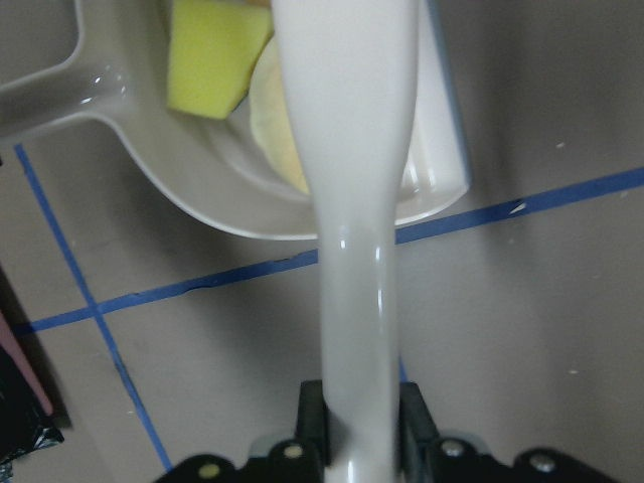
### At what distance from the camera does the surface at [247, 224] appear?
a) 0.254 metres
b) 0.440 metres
a

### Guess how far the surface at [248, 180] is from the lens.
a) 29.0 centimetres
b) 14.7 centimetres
a

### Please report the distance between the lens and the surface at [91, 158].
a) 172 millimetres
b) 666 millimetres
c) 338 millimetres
c

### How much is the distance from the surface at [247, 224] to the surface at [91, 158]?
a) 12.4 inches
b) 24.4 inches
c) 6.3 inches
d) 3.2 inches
c

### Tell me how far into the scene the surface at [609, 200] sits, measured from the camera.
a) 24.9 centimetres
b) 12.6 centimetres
a

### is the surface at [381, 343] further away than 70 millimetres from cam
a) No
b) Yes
b

